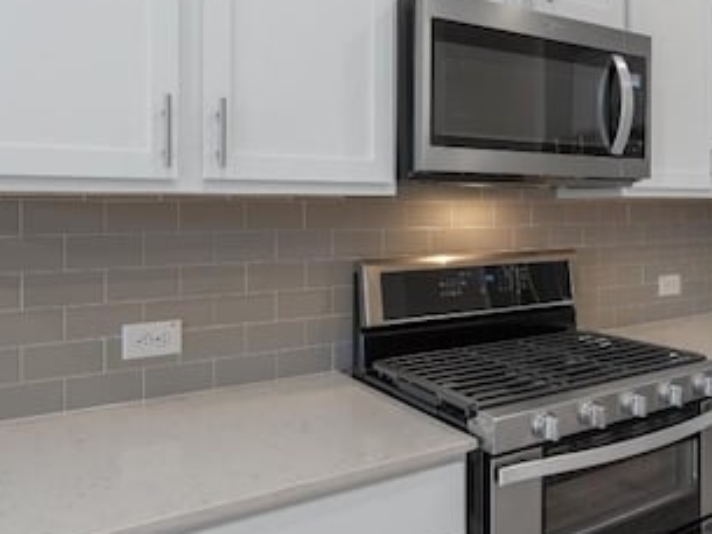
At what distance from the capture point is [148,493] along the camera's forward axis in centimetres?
131

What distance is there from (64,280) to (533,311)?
129 centimetres

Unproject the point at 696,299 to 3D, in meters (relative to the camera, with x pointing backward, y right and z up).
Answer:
(-2.78, 1.38, -0.14)

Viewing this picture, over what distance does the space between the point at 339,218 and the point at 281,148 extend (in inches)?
17.8

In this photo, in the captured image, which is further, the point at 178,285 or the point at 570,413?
the point at 178,285

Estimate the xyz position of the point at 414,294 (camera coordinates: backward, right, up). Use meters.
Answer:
(-2.07, 0.17, -0.08)

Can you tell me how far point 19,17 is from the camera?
1.38 metres

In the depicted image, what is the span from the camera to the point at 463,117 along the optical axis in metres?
1.68

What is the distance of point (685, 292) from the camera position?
274 centimetres

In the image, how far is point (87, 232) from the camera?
176 cm

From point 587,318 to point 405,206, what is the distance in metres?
0.84

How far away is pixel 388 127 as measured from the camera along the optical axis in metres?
1.70

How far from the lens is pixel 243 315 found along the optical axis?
1926mm

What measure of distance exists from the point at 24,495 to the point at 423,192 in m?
1.21

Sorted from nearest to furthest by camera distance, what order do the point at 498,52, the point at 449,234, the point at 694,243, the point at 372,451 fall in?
the point at 372,451 → the point at 498,52 → the point at 449,234 → the point at 694,243

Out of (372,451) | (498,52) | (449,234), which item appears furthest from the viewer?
(449,234)

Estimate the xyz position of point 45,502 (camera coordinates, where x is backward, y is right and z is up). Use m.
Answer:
(-1.30, -0.47, -0.36)

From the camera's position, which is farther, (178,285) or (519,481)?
(178,285)

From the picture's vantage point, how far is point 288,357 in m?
1.98

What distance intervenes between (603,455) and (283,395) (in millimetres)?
764

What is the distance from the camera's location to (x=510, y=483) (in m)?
1.48

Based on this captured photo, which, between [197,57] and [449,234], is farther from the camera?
[449,234]

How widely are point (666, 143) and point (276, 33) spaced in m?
1.30
